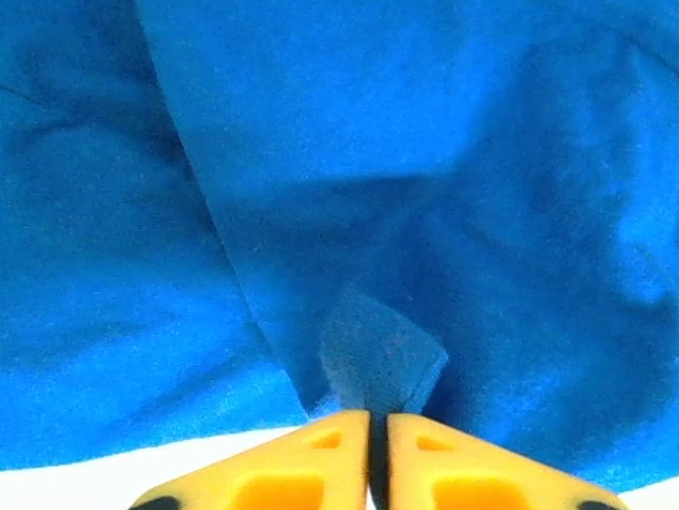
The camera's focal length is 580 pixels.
Where along the depth axis is the spot at pixel x=586, y=497, counting from the camera? Report lengths in metres. Reply in plain English.

The distance from the camera to the spot at pixel x=586, y=497 comes out to 0.064 m.

what is distance of the spot at pixel x=489, y=377 to the camera
Report lengths in metres. Reply in plain English.

The picture puts the spot at pixel x=489, y=377 at a depth of 0.123 m.

What's the depth to the spot at pixel x=561, y=215? Report lengths in metres. Reply in plain English.

The camera is separated from the spot at pixel x=561, y=215 by 0.140 m.

Tell me the distance from the viewpoint to the spot at pixel x=624, y=171. Report lengths in metres. Reply in plain English.

Measured from the camera, the spot at pixel x=624, y=171 is 0.139 m away.

So is the spot at pixel x=419, y=482 further from the camera than 0.15 m, would you say? Yes or no?

no

Camera distance of the spot at pixel x=421, y=491? Report lengths in metres. Reply in plain English.

In camera coordinates, the spot at pixel x=421, y=491 has a depth of 0.067 m.

